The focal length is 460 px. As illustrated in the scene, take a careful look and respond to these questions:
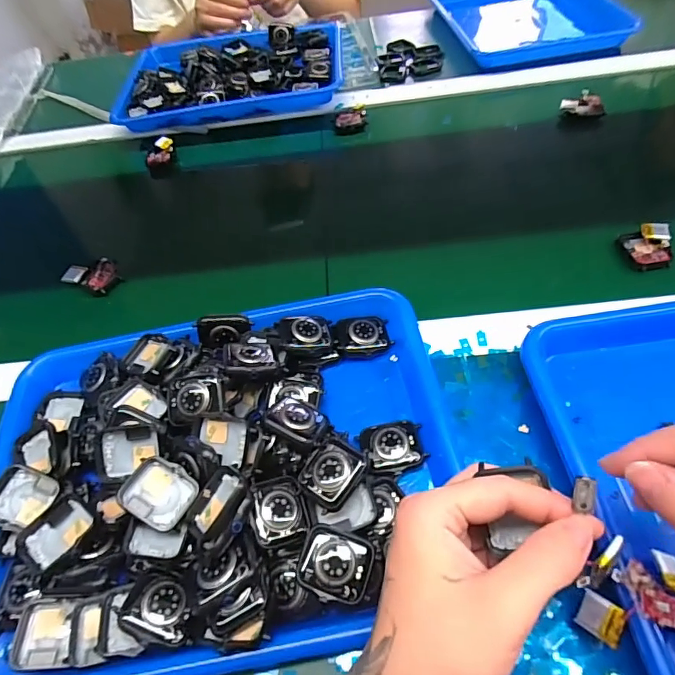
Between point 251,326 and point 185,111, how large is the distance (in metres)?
0.398

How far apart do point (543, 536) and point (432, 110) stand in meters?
0.569

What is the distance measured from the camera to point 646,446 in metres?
0.207

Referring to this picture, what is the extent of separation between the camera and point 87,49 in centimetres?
220.3

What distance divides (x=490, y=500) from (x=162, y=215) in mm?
2291

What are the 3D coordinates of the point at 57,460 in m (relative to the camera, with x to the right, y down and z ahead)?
(-0.202, 0.089, 0.330)

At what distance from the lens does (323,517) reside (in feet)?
0.975

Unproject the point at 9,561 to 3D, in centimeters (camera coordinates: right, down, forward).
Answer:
(-21.4, 14.6, 29.9)

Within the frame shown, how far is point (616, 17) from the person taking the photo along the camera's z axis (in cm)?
67.0

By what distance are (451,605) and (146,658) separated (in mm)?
187

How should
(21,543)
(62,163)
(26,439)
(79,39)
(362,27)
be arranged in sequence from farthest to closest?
(79,39) → (62,163) → (362,27) → (26,439) → (21,543)

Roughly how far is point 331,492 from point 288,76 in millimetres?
583

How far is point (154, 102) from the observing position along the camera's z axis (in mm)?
632

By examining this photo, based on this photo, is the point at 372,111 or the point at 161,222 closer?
the point at 372,111

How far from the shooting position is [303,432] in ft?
1.034

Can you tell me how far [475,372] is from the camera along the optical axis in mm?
371

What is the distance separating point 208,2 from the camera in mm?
728

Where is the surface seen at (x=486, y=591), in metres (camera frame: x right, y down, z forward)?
(0.059, 0.101, 0.182)

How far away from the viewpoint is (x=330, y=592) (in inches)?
10.32

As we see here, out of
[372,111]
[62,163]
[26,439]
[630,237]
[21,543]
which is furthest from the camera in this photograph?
[62,163]

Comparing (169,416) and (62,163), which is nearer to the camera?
(169,416)

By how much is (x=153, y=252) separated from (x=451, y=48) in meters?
1.850
